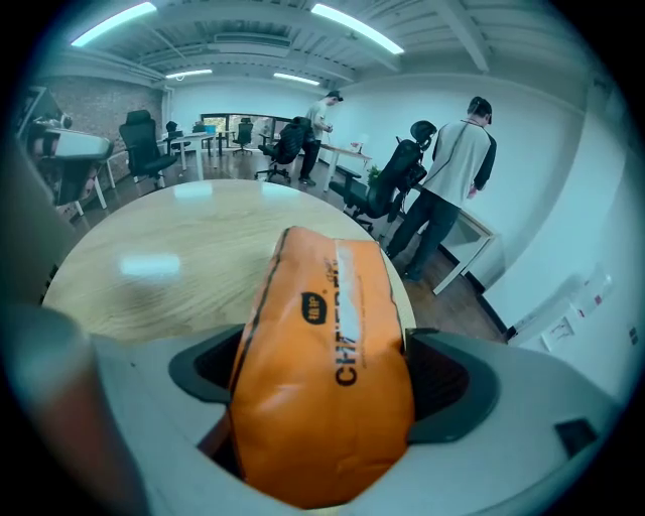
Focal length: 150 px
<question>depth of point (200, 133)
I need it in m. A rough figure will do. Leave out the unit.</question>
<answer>1.5</answer>
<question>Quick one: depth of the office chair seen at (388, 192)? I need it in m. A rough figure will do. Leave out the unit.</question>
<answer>1.2</answer>
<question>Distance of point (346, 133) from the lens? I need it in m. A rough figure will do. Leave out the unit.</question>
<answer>3.4</answer>
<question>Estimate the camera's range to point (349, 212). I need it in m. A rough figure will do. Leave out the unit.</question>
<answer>2.1</answer>
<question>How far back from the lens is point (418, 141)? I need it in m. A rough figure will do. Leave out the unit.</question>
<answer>0.8</answer>
